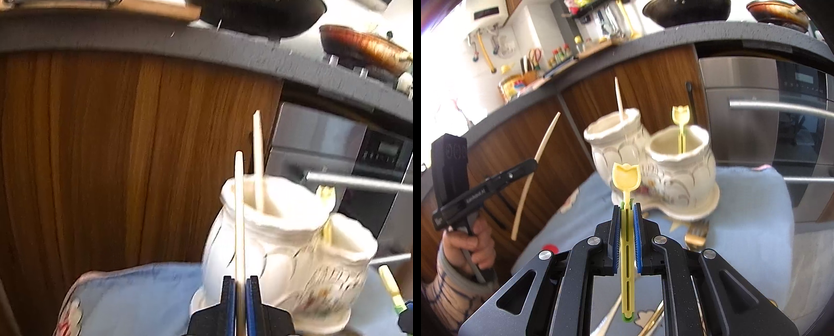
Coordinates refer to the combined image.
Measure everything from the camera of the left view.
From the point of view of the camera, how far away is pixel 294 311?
0.229m

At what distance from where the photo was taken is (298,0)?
0.523 m

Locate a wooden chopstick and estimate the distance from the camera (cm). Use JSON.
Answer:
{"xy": [239, 208], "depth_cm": 14.3}

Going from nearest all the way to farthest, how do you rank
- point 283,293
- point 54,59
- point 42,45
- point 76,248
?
point 283,293
point 42,45
point 54,59
point 76,248

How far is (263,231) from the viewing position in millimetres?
193

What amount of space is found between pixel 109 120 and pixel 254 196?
241mm

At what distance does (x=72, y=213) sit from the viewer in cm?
41.9

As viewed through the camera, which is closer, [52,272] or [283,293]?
[283,293]

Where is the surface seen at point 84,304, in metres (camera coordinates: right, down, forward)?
(-0.127, 0.130, 0.255)

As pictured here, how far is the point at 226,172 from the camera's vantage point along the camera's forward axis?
469mm

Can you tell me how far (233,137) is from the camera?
0.449 metres

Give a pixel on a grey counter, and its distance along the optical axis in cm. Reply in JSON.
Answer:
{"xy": [145, 40], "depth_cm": 33.7}

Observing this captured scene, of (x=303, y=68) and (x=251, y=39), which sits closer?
(x=251, y=39)

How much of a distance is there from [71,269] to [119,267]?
0.087 meters

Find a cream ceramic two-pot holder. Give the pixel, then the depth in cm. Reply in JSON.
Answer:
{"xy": [270, 252], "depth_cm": 19.5}

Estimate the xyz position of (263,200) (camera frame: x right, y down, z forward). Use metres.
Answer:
(0.049, 0.028, 0.252)

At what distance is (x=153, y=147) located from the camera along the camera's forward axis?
0.421 metres

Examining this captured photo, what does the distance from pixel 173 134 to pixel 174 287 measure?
8.42 inches

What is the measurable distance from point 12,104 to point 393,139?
0.696 m

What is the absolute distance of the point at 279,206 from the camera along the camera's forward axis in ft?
0.833
